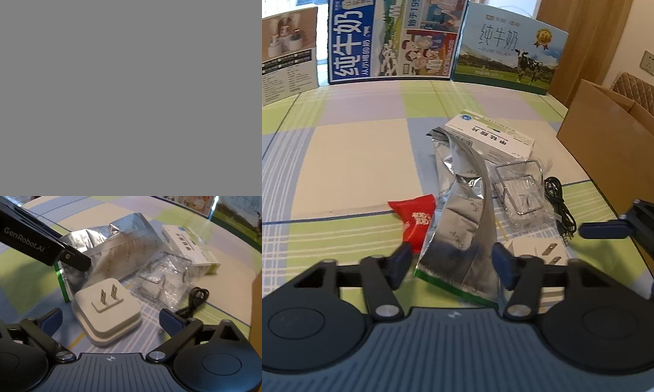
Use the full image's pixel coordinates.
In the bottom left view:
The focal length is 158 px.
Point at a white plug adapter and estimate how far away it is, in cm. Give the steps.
Location: (109, 309)
Opposite edges: (80, 325), (132, 295)
Apparent span = sqrt((132 - 80)^2 + (325 - 295)^2) = 60 px
Real span ≈ 6.1 cm
Depth = focal length * real span / apparent span = 158 * 6.1 / 60 = 16.1 cm
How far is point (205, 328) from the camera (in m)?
0.077
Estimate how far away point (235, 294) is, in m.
0.208
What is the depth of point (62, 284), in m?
0.186
